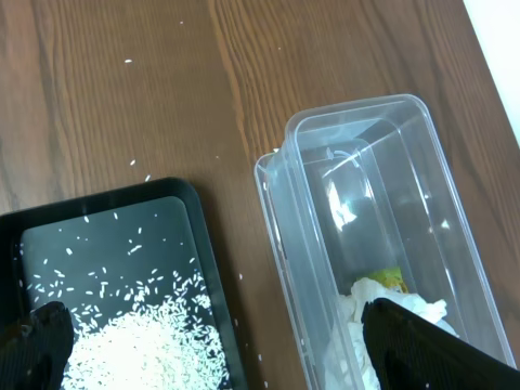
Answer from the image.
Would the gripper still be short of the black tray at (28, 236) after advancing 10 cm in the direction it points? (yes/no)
yes
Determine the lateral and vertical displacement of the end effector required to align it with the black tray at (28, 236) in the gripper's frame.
left by 17.2 cm / down by 10.5 cm
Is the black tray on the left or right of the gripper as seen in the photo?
left
